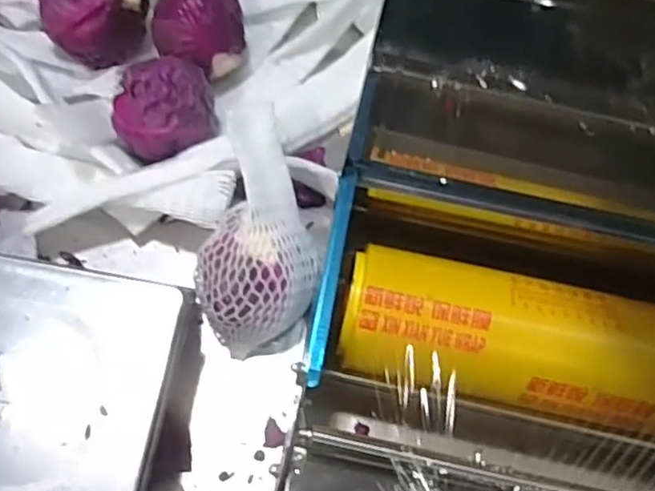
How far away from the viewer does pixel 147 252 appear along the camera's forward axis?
24.64 inches

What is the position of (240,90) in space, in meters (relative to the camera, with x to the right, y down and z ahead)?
(-0.097, -0.163, 0.696)

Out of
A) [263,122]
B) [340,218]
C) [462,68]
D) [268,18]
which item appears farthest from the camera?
[268,18]

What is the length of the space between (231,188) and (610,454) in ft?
1.32

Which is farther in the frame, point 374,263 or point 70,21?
point 70,21

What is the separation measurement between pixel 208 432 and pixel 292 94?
0.36m

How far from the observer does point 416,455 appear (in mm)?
415

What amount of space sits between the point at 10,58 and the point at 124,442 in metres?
0.40

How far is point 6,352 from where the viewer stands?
1.544ft

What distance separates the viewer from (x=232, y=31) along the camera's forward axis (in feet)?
2.15

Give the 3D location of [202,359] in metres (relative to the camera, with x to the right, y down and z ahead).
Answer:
(-0.121, 0.110, 0.597)

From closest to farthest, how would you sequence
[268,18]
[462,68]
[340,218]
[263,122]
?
[340,218]
[263,122]
[462,68]
[268,18]

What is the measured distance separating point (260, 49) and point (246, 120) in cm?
19.9

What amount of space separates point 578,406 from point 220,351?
1.043ft

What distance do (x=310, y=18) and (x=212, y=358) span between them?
1.291 feet

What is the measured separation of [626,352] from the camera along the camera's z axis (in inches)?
19.79

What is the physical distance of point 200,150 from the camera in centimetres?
61.4

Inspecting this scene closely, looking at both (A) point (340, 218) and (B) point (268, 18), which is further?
(B) point (268, 18)

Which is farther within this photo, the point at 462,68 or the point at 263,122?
the point at 462,68

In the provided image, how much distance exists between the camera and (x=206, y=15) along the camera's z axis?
2.102 feet

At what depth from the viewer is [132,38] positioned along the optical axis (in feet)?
2.17

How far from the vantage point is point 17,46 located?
65.6cm

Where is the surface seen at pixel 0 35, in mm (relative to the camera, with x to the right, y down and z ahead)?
(-341, -216, 653)
